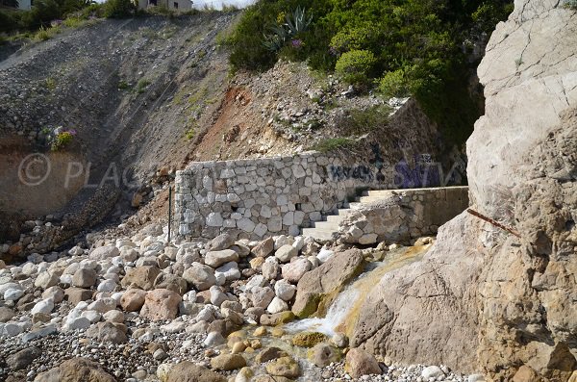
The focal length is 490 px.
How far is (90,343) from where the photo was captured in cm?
653

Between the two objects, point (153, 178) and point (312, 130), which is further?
point (153, 178)

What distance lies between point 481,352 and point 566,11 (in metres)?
3.61

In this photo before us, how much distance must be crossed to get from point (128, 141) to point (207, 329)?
1220cm

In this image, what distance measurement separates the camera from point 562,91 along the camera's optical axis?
165 inches

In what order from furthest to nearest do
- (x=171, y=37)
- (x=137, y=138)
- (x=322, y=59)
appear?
(x=171, y=37)
(x=137, y=138)
(x=322, y=59)

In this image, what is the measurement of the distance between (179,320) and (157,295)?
66 cm

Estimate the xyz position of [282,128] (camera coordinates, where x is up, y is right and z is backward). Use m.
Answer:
(1.56, -0.16, -12.15)

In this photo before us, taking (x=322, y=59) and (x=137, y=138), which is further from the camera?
(x=137, y=138)

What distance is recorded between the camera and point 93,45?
874 inches

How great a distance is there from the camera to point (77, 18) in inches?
968

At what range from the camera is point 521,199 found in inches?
171

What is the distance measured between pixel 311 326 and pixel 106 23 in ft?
72.1

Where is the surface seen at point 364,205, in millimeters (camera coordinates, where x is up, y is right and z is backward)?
(-289, 1532, -9781)

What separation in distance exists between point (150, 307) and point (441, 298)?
4415 millimetres

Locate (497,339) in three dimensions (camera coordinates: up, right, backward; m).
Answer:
(-1.50, 2.12, -4.95)

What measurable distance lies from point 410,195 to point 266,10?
10.4 metres

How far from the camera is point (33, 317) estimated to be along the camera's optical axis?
7629 mm

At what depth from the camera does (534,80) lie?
4.60 metres

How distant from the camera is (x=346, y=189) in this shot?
1082cm

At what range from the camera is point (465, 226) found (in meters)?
5.92

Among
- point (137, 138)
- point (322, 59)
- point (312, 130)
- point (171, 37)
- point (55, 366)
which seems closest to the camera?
point (55, 366)

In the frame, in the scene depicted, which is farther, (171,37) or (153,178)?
(171,37)
